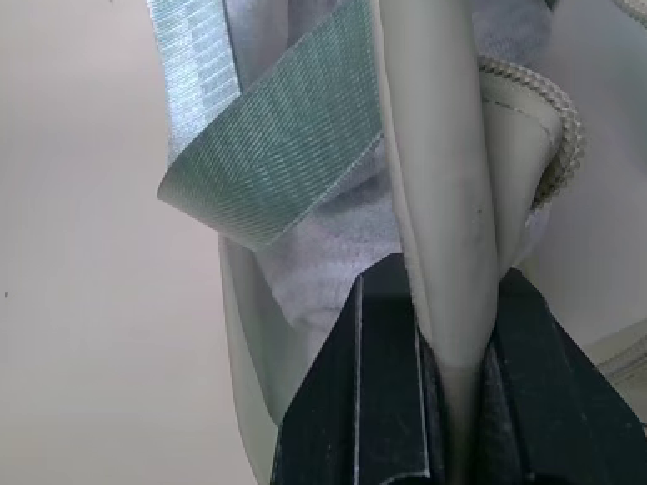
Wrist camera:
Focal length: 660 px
point (337, 92) vs point (406, 122) depth delta: 1.2in
point (422, 152) depth (from camera): 2.5in
Distance (point (192, 150), point (337, 92)): 1.4in
point (346, 354) range from camera: 2.6in
point (491, 275) z distance from camera: 2.6in
